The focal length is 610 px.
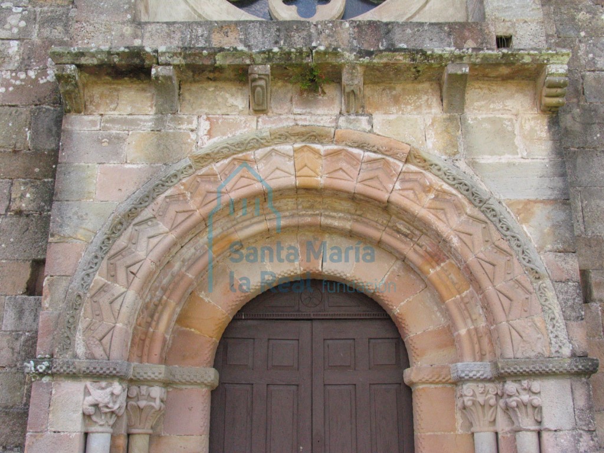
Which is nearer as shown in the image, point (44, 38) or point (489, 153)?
point (489, 153)

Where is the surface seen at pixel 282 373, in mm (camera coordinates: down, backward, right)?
(1125, -4703, -147)

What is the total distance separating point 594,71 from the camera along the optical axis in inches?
205

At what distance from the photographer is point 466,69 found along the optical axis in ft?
14.6

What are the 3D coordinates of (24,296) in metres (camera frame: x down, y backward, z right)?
(0.53, -4.59, -2.08)

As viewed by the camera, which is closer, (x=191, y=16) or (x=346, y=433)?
(x=346, y=433)

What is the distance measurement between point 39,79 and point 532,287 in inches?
167

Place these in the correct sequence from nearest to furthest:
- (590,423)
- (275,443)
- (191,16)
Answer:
(590,423)
(275,443)
(191,16)

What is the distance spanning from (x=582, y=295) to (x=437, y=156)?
4.90ft

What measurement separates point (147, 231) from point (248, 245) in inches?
32.1

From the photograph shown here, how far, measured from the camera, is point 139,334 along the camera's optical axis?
425 cm

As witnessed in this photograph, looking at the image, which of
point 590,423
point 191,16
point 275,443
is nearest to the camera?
point 590,423

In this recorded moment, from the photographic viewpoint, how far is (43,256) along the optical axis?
15.3ft

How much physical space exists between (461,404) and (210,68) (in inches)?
118

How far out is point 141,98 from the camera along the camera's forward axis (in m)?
4.63

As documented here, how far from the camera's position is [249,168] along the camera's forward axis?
176 inches

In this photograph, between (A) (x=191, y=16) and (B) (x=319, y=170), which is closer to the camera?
(B) (x=319, y=170)

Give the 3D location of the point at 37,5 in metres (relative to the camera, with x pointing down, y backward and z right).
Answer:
(-1.96, -5.44, -2.35)

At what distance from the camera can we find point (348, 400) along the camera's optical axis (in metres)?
4.64

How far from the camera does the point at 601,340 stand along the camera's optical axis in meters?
4.48

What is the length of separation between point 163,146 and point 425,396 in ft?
8.65

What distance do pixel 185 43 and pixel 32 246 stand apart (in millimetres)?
1946

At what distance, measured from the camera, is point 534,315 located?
13.3ft
